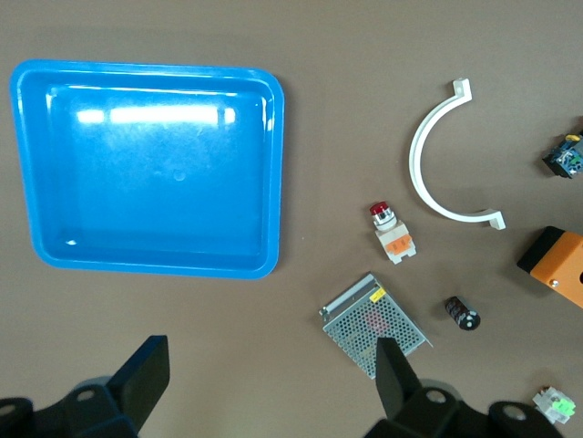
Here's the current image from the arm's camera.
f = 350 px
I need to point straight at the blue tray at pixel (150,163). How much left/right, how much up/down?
left by 0.181 m; up by 0.114 m
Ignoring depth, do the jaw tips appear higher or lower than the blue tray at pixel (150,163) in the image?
lower
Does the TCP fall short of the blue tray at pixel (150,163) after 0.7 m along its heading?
no
